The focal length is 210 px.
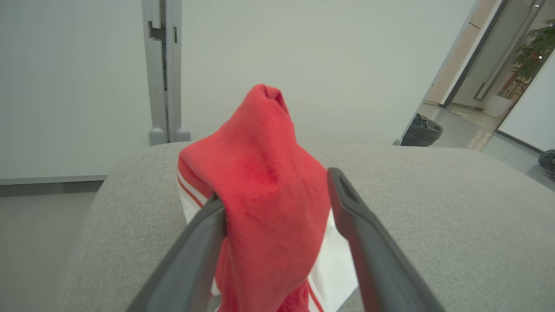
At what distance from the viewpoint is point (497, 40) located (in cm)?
279.7

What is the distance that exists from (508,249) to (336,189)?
0.393 meters

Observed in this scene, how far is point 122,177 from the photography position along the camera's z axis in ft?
0.948

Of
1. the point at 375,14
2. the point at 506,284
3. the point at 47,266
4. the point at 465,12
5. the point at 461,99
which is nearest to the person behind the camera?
the point at 506,284

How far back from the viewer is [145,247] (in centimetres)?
20.0

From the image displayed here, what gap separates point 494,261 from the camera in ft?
0.877

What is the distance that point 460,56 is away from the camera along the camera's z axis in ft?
9.317

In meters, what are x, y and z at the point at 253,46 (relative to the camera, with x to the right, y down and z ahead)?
(-0.064, -0.294, 0.568)

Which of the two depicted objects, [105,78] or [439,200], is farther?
[105,78]

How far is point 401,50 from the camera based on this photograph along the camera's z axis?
72.6 cm

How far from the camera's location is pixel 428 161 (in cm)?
48.2

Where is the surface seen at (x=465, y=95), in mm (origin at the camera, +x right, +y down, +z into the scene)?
(2951, -940, 3223)

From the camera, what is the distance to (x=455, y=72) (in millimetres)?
2982

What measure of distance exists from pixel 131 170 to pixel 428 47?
38.53 inches

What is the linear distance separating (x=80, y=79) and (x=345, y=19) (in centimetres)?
70.5

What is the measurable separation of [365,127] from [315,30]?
1.491ft

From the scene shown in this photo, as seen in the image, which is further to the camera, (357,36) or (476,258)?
(357,36)
